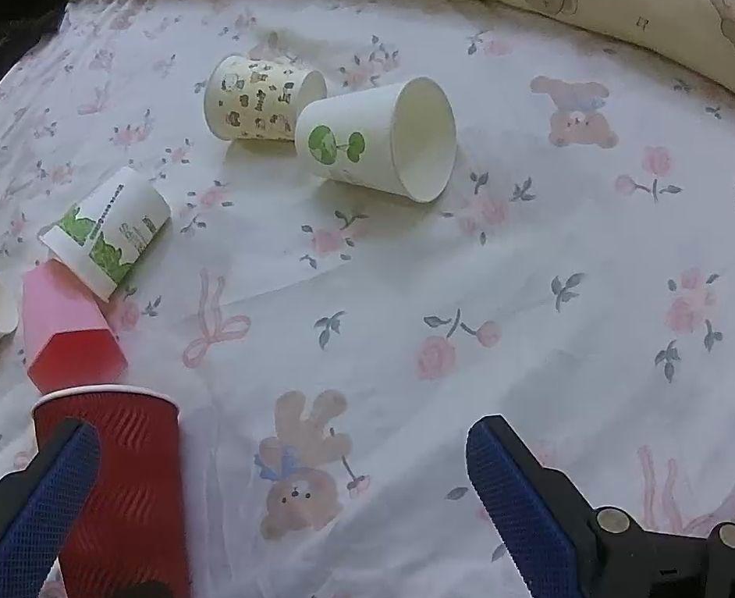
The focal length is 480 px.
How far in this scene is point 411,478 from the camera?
0.703ft

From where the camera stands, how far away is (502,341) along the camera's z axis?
0.23 meters

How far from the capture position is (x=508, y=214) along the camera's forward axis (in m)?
0.26

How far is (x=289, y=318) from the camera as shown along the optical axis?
10.93 inches

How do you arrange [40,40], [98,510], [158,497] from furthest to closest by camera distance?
[40,40] → [158,497] → [98,510]

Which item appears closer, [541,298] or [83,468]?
[83,468]

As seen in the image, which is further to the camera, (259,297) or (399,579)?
(259,297)

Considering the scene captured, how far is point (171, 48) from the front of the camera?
1.518ft

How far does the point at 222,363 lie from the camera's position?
275 millimetres

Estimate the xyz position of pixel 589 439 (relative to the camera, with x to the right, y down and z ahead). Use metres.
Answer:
(0.104, 0.063, 0.198)

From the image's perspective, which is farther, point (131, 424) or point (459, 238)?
point (459, 238)

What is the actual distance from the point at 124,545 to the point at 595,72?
1.294 feet

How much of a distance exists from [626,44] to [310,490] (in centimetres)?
35.8

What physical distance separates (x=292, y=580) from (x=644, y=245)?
24.5cm

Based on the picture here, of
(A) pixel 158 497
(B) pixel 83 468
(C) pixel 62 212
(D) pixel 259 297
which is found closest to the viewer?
(B) pixel 83 468

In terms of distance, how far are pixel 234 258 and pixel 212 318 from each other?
0.143 ft

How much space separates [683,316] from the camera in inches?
8.02

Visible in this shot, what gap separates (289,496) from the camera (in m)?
0.23

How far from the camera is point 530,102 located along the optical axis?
0.28 metres

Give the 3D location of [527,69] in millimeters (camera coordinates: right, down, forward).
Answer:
(117, -155, 294)

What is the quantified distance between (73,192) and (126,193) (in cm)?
15.7

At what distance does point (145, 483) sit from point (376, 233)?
19.1cm

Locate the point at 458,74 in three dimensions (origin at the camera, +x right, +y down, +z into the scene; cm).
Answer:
(6.9, -15.5, 30.7)
